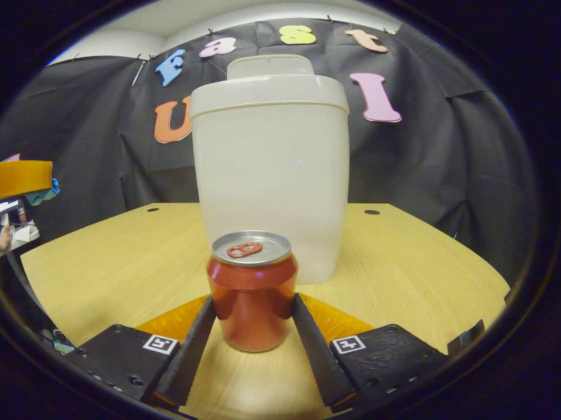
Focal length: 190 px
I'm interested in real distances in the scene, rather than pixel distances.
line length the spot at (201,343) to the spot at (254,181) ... 19 cm.
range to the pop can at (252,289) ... 10 cm.
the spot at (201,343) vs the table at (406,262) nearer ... The spot at (201,343).
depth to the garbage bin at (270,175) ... 21 cm.
